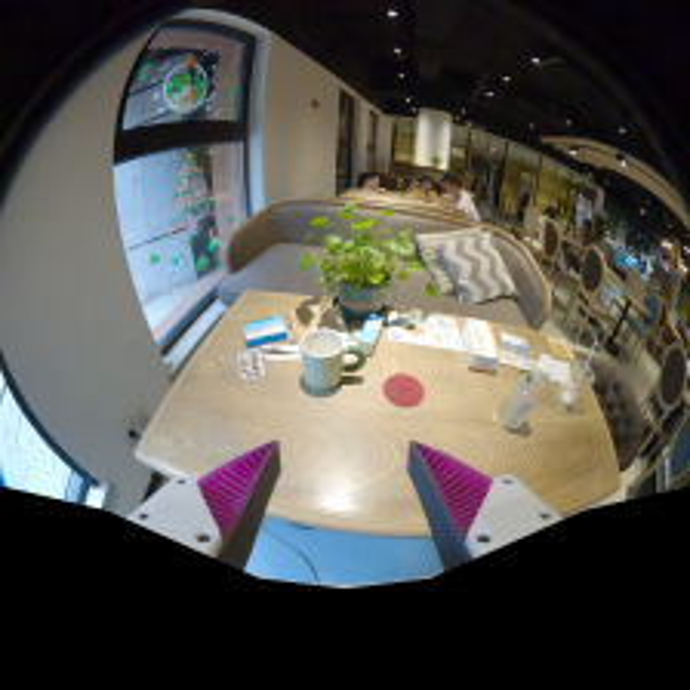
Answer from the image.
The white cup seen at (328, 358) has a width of 10.3 centimeters.
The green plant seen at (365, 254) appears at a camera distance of 61.5 centimeters.
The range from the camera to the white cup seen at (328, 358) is 49.0 centimeters.
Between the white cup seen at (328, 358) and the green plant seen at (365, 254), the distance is 28.2 centimeters.
